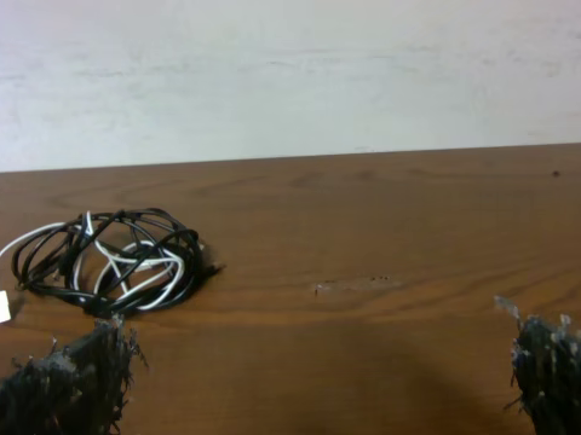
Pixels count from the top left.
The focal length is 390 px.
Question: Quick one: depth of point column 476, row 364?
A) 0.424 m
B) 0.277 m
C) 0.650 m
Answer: B

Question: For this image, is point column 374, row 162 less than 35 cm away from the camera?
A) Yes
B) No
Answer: B

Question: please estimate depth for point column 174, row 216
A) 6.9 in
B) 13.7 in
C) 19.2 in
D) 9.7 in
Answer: C

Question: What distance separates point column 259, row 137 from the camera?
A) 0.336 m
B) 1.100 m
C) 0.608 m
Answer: C

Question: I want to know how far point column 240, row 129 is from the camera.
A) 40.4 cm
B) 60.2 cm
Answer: B

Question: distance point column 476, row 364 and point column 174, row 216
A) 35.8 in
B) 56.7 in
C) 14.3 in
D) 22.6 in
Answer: C

